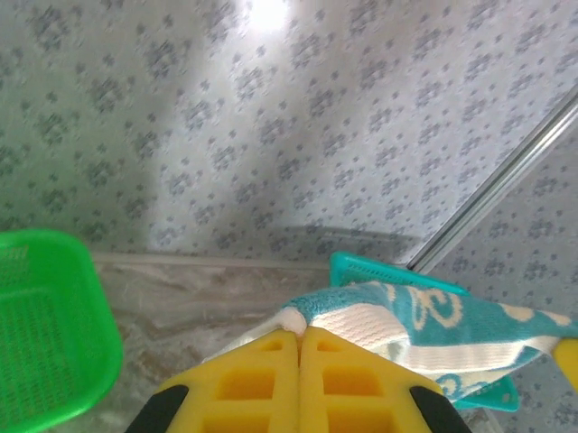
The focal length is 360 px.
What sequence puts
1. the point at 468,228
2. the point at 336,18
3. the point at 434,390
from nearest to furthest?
1. the point at 434,390
2. the point at 336,18
3. the point at 468,228

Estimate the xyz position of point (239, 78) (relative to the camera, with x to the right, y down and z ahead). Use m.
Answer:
(-0.073, -0.188, 0.480)

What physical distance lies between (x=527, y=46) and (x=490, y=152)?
21.9cm

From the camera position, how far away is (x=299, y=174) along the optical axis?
0.633 m

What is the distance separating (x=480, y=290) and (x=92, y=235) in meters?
0.820

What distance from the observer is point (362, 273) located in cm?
72.0

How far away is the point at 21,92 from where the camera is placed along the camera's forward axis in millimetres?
419

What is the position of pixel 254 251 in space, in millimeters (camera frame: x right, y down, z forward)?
(-83, 73, 756)

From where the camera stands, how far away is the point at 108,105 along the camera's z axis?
0.459m

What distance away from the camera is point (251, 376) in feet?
0.235

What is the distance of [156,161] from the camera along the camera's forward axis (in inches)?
21.08

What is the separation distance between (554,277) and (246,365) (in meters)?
0.807

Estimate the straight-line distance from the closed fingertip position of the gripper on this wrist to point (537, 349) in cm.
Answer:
17.7

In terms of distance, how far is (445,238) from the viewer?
0.887 meters

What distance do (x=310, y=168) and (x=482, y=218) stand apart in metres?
0.469

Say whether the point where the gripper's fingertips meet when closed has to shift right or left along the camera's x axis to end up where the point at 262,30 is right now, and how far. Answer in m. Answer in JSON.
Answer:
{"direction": "left", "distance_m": 0.040}

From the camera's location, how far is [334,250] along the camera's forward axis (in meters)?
0.835

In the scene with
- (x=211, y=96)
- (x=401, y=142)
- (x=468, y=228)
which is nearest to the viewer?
(x=211, y=96)

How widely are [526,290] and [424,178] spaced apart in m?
0.316

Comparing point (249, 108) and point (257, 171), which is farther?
point (257, 171)

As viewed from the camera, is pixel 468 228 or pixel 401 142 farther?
pixel 468 228

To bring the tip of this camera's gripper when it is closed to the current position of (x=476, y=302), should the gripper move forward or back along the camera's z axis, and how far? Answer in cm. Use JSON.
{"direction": "forward", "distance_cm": 11.4}

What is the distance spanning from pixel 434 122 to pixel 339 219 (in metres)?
0.266

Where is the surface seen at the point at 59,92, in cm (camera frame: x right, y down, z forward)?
(-28.8, -15.3, 43.0)

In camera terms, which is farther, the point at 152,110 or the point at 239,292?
the point at 239,292

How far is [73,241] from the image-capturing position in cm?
50.1

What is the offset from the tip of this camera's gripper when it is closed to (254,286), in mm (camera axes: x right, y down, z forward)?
(-78, 102, 606)
